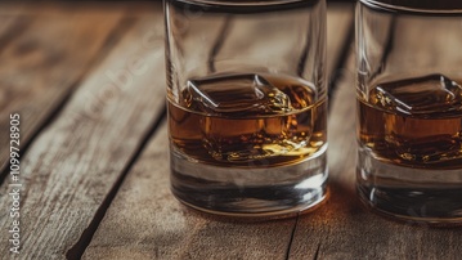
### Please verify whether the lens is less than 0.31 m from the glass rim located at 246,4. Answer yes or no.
no

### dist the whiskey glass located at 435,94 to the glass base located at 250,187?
Best guess: 0.098 m.

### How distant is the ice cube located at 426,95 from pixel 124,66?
About 0.261 m apart.

